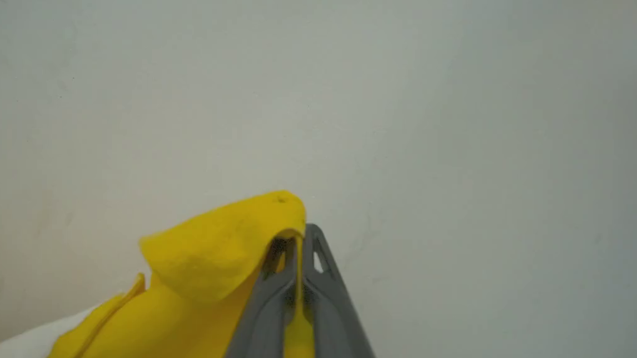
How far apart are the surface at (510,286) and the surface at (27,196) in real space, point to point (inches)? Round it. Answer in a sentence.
They're about 16 inches apart.
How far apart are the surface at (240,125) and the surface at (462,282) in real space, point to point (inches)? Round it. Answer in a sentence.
They're about 9 inches apart.
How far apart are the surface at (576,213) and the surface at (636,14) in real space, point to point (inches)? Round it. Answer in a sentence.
They're about 8 inches apart.
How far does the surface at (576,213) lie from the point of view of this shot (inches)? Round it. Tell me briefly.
About 11 inches.
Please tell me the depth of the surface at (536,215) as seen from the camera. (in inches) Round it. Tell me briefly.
Roughly 11 inches from the viewpoint.
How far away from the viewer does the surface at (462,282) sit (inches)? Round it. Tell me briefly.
Roughly 11 inches from the viewpoint.
